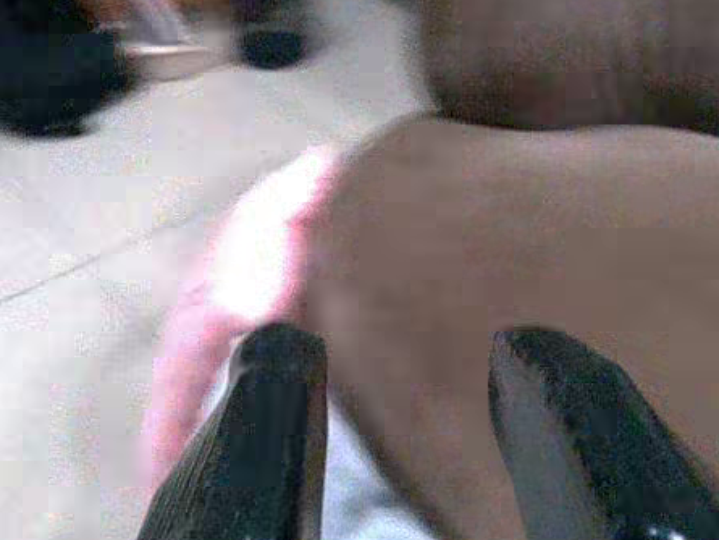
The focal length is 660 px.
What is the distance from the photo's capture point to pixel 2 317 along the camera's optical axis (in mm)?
939

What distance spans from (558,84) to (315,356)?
0.59 metres

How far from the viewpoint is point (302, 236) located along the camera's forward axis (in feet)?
1.93

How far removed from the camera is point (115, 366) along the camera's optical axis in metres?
0.88

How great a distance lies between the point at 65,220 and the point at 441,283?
86.4 centimetres

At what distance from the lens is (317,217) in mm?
556

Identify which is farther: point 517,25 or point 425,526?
point 517,25

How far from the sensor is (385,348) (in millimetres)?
421

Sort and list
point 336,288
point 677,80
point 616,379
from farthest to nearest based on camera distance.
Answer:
point 677,80
point 336,288
point 616,379

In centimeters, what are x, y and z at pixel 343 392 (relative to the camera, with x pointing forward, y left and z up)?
(42.7, 1.0, -8.1)

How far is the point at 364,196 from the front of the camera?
541 millimetres

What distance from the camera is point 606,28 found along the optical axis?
58.8cm

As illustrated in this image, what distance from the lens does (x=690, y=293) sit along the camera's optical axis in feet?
1.38

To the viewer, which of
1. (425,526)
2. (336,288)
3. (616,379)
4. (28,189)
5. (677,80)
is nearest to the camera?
(616,379)

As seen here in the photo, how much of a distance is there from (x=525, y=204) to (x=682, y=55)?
0.832ft

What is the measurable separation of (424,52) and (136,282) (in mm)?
593

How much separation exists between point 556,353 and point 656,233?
16.94 inches

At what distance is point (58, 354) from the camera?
89.0 cm

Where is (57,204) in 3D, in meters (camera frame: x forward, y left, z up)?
(1.131, 0.523, 0.112)

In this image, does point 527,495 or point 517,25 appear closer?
point 527,495

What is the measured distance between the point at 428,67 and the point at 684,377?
37.3 centimetres

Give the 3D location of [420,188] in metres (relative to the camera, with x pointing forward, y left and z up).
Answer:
(0.531, -0.050, 0.065)
